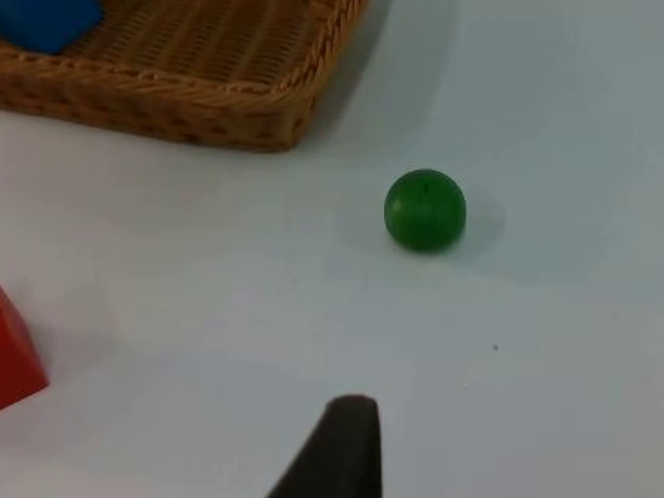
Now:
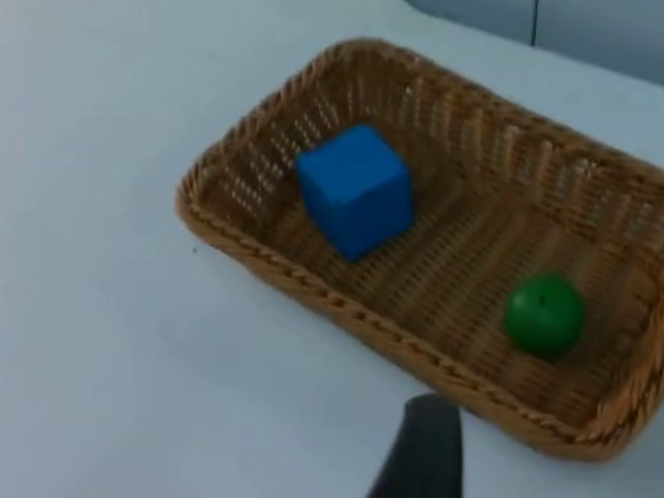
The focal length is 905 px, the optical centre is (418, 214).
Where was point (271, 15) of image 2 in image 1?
out of view
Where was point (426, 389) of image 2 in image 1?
[151, 139]
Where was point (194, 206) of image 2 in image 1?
out of view
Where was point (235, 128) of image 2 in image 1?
out of view
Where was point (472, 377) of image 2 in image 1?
[173, 80]
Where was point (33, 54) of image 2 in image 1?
out of view
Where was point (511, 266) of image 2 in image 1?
[204, 28]
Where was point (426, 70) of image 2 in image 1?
out of view
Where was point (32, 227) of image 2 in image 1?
out of view
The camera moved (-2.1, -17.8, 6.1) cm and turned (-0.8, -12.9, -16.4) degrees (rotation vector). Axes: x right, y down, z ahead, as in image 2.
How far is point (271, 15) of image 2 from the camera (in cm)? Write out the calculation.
Same point in image 1: out of view, so can't triangulate
Depth by eye ≈ 75.1 cm
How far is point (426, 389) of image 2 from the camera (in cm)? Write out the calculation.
Same point in image 1: (151, 139)
Lens distortion: small
With the camera's turn undone = (151, 139) rotated by (0.8, 12.9, 16.4) degrees = (391, 88)
Disparity in y = 88 - 389 = -301 px
Pixels from centre = 88 - 214 = -126 px
Depth = (focal length · move down - pixels from centre · move ahead) / disparity = (905 · (-17.8) - (-126) · 6.1) / (-301) = (-16109 - (-768.6)) / (-301) = -15340.4 / (-301) = 51.0 cm
